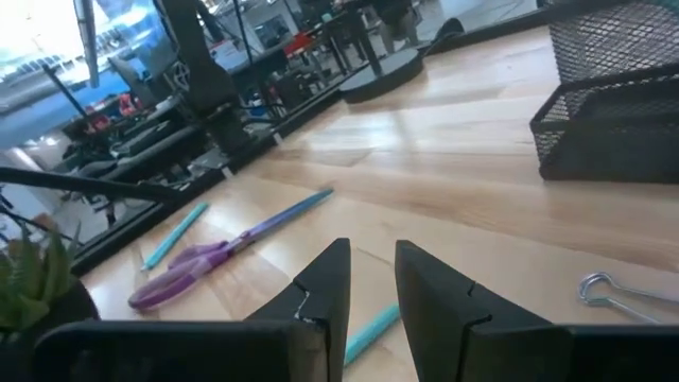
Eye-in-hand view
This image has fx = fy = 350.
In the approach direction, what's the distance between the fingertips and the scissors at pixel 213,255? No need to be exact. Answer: 17 cm.
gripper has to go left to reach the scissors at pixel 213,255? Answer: Yes.
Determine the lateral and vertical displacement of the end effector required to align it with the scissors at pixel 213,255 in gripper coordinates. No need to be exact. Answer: 13 cm to the left / 11 cm down.
